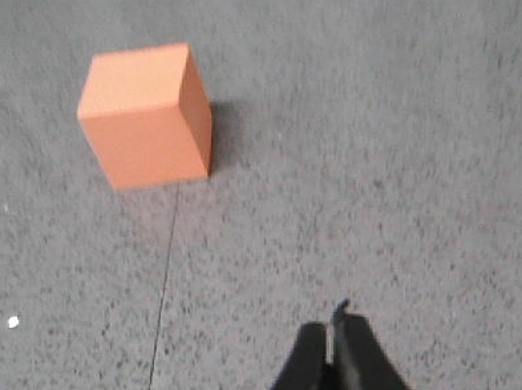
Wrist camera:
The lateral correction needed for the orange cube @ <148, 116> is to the left.
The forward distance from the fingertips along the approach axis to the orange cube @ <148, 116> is 10.5 in.
